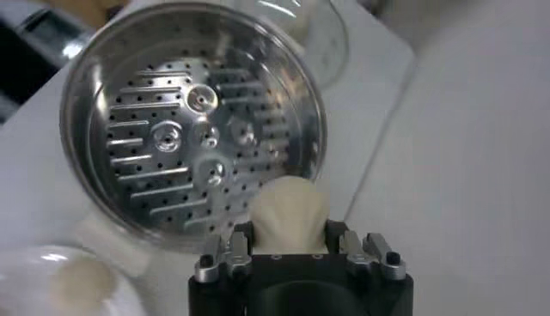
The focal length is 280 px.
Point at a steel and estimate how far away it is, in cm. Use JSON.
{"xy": [192, 109], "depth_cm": 39.3}
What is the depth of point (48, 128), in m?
0.460
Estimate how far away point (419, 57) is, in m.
0.765
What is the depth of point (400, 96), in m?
0.713
